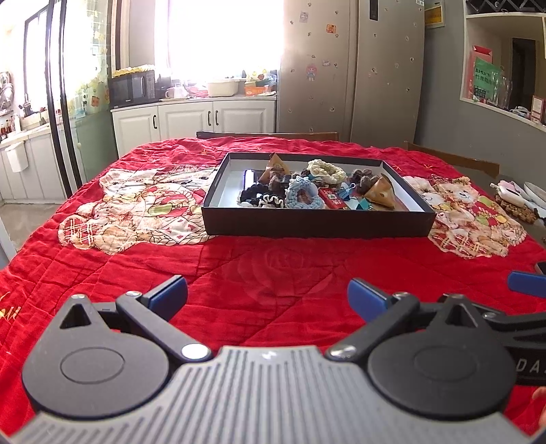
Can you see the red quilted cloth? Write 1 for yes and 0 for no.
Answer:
1
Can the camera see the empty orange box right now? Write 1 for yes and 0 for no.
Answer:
0
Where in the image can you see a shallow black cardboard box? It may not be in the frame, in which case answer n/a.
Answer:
(317, 224)
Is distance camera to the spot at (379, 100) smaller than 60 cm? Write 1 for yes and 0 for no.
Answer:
0
